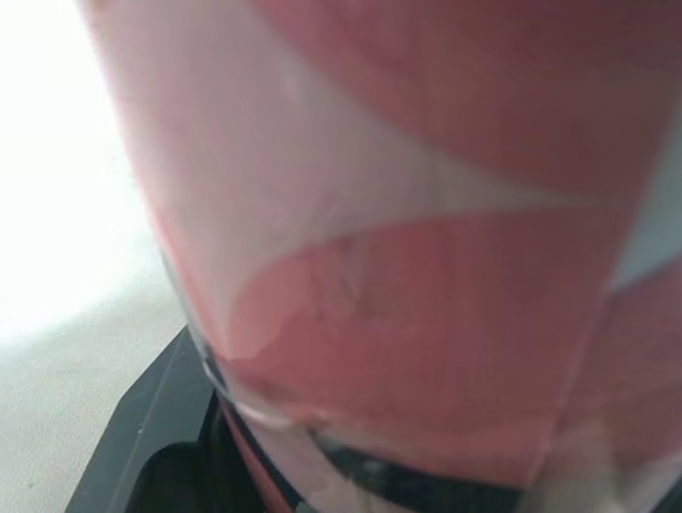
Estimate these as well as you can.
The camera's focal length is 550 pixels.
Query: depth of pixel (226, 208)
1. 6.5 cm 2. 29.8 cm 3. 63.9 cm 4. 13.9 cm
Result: 1.
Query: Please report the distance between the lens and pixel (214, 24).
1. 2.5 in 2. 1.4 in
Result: 1.
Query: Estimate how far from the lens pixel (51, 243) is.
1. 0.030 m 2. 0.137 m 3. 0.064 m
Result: 2.
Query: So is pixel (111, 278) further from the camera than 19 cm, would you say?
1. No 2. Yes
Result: 1.
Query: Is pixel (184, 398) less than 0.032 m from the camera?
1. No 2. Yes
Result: 1.
